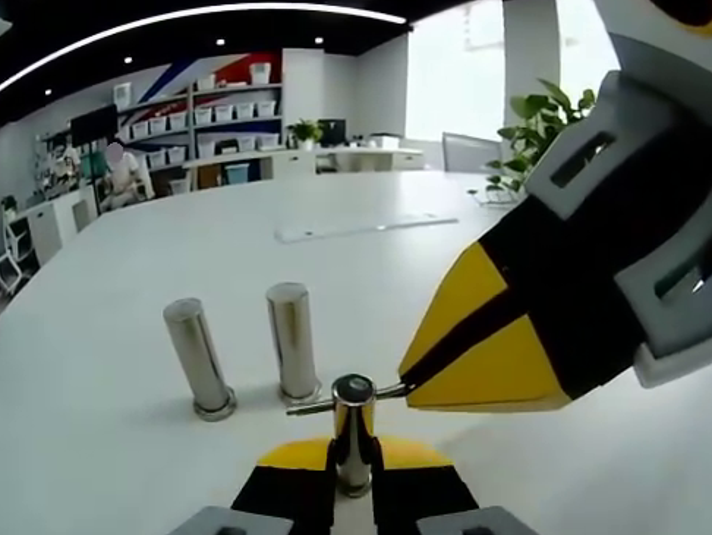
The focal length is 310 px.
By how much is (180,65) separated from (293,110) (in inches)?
91.38

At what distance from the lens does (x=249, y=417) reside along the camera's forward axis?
143mm

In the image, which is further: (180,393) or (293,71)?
(293,71)

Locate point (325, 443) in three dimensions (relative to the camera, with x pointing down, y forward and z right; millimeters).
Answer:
(59, 92, -10)

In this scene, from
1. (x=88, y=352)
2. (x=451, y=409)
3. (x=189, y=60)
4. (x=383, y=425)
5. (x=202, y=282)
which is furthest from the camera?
(x=189, y=60)

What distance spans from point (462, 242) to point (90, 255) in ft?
1.927

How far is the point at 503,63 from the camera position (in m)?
2.470

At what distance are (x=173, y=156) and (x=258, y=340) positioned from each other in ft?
17.330

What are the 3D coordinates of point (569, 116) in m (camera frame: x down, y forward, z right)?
(-0.400, 0.579, 0.536)

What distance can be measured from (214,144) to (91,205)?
2355mm

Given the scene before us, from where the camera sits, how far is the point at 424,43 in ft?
11.316

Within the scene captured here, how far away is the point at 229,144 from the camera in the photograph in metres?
4.520

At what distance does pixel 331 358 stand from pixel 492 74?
3.602 metres

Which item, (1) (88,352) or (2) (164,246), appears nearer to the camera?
(1) (88,352)

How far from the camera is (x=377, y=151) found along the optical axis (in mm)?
3229

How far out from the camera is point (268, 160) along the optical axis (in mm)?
2831

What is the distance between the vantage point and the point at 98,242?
437 millimetres

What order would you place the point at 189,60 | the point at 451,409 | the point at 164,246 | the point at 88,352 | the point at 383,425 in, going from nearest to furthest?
the point at 451,409 → the point at 383,425 → the point at 88,352 → the point at 164,246 → the point at 189,60

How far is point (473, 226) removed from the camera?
1.609 ft

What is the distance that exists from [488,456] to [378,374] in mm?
82

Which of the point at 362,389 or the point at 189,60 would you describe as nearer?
the point at 362,389

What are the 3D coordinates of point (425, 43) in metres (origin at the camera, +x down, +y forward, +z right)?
(-3.162, 3.418, 0.979)

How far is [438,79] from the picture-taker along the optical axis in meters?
3.398
